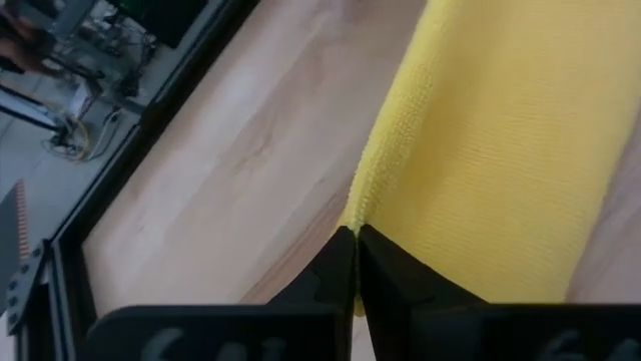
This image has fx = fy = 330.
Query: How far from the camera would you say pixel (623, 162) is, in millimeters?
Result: That's 117 millimeters.
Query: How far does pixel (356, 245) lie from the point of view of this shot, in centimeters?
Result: Somewhere near 9.1 centimeters.
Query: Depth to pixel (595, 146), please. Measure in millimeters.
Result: It's 122 millimeters away.
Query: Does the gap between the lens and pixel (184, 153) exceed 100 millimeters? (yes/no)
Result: Yes.
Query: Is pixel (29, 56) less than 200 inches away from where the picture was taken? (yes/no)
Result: Yes.
